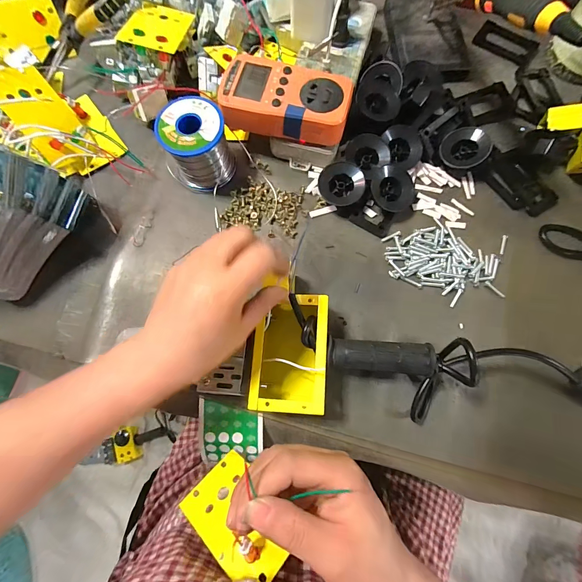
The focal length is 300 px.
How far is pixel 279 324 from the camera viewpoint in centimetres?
29.7

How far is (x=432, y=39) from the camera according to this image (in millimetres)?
373

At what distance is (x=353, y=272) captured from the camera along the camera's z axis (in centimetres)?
31.0

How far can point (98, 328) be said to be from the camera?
29.3 centimetres

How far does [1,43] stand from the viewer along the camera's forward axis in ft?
1.193

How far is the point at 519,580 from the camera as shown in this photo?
2.840ft

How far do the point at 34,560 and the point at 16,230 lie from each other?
1.123 metres

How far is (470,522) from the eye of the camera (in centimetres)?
91.9

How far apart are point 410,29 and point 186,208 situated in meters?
0.365

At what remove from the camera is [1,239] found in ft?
0.855

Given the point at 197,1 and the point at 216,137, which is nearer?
the point at 216,137

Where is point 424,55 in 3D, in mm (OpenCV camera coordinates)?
(165, -291, 366)

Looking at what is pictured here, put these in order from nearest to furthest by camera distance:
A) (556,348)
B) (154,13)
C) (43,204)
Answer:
1. (43,204)
2. (556,348)
3. (154,13)

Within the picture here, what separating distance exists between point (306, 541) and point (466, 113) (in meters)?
0.430

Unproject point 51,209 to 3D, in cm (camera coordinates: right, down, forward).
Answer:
(-22.4, -7.6, 27.6)

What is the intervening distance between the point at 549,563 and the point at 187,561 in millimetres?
1259

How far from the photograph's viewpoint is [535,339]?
0.296 meters

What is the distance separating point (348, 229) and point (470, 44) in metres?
0.317

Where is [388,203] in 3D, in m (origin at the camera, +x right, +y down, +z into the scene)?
(0.105, -0.094, 0.319)

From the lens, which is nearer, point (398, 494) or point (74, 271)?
point (74, 271)

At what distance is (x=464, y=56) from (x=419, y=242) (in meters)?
0.261

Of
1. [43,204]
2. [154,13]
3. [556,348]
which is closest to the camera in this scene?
[43,204]
